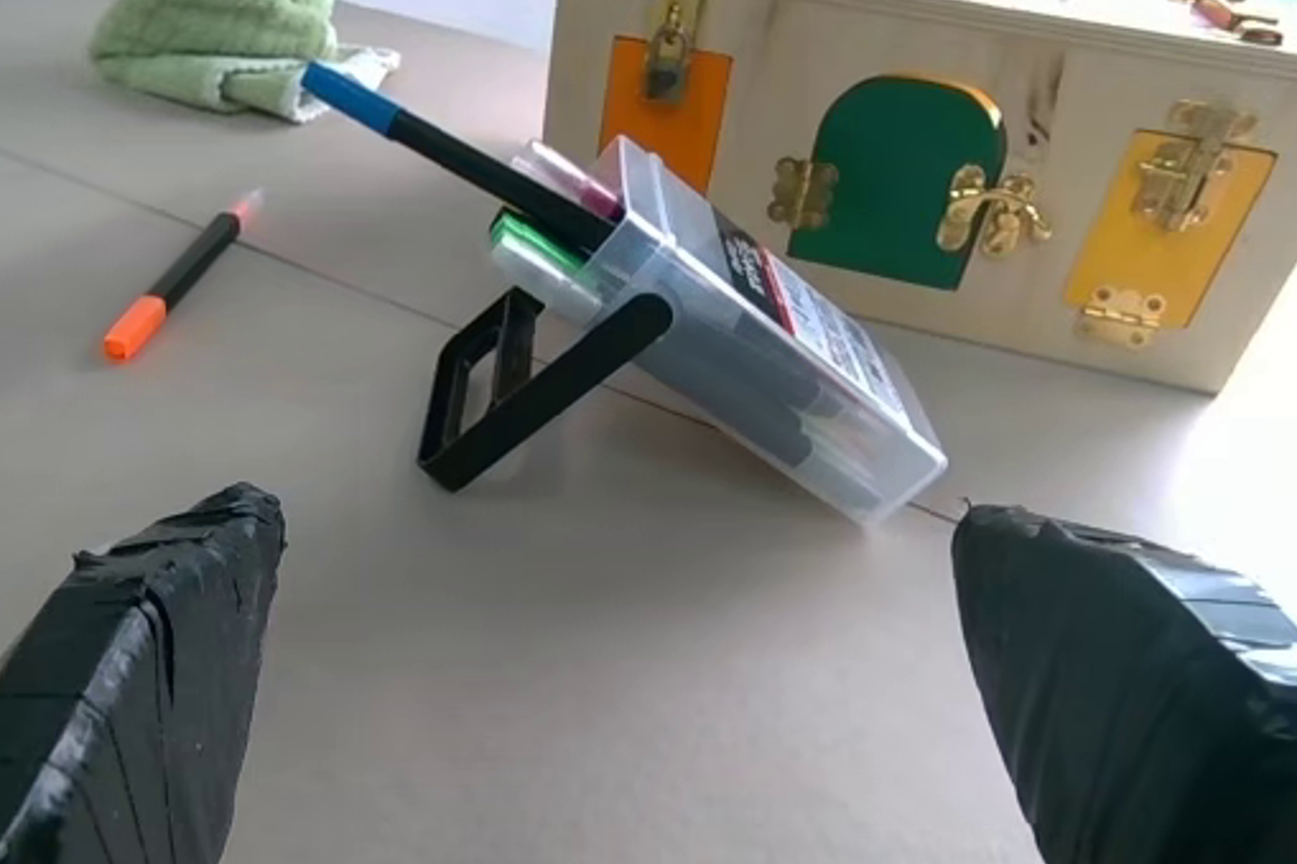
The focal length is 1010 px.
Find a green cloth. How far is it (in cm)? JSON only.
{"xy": [220, 29], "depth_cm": 54.0}
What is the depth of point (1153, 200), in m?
0.376
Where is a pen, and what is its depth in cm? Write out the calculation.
Position in the image: (564, 220)
Edge pixels: (304, 77), (603, 243)
Span in the image = sqrt((603 - 304)^2 + (243 - 77)^2) = 342 px
Actual span ≈ 9.7 cm
Depth = focal length * actual span / span in the image = 1010 * 9.7 / 342 = 28.6 cm
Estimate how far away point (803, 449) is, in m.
0.298
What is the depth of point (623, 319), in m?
0.271
